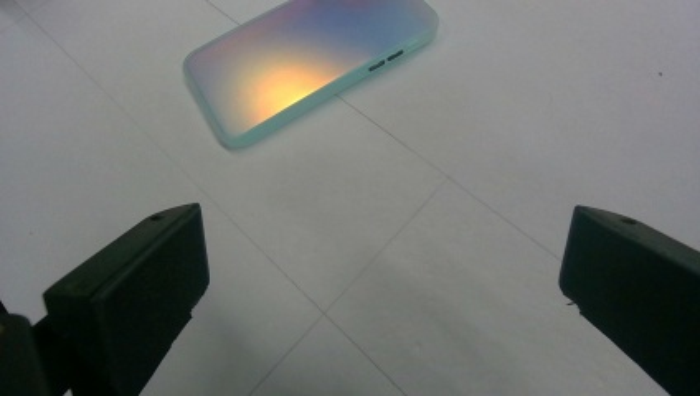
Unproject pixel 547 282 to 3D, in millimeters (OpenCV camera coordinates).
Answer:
(91, 39, 165)

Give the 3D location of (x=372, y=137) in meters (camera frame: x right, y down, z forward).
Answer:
(0.013, -0.033, 0.199)

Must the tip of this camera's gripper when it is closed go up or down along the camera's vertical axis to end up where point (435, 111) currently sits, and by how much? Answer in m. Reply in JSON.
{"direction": "up", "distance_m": 0.055}

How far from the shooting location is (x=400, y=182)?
18.9 cm

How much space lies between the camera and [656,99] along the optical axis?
0.19 meters

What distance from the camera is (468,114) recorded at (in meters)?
0.20

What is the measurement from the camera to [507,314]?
161mm

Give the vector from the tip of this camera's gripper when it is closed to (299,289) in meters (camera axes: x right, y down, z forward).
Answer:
(-0.033, 0.038, 0.061)

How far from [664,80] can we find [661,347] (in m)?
0.20

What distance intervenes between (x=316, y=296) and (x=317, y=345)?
22mm

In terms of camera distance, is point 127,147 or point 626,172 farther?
point 127,147

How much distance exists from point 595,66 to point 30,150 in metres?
0.34

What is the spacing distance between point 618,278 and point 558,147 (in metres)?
0.13

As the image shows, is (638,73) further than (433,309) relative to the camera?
Yes

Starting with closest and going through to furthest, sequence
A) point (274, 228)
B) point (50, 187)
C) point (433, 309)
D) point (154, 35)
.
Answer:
point (433, 309) → point (274, 228) → point (50, 187) → point (154, 35)

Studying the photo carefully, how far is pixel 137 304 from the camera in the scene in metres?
0.07

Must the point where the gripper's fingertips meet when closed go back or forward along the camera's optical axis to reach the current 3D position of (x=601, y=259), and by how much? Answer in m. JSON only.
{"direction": "back", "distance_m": 0.033}

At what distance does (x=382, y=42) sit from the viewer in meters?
0.21

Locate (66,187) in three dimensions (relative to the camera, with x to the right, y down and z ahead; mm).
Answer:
(-163, -6, 205)

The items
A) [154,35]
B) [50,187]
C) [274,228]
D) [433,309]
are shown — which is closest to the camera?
[433,309]

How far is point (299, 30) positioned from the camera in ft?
0.72

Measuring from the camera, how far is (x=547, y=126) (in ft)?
0.63

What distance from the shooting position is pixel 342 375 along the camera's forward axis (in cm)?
15.8

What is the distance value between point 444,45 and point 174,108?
6.67 inches

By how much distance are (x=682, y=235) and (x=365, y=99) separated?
16.9 centimetres

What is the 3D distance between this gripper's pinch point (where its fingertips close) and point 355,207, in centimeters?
7.4

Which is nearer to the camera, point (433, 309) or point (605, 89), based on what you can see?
point (433, 309)
